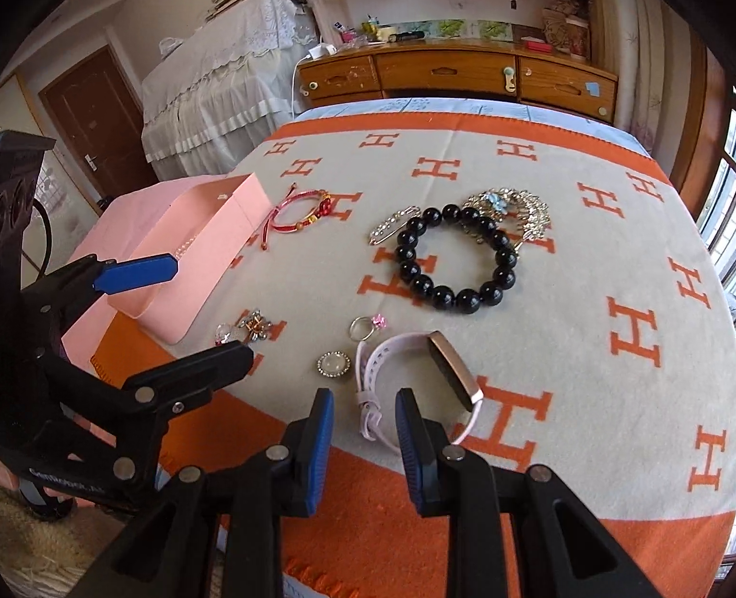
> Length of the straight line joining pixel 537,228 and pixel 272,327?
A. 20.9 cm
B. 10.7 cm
A.
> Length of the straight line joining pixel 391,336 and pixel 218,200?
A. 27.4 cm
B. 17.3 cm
A.
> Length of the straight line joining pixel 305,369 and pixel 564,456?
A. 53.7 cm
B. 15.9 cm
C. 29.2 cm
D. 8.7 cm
B.
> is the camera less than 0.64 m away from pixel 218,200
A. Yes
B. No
A.
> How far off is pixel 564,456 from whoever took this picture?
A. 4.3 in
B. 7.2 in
A.
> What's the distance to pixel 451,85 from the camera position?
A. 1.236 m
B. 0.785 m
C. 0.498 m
B.
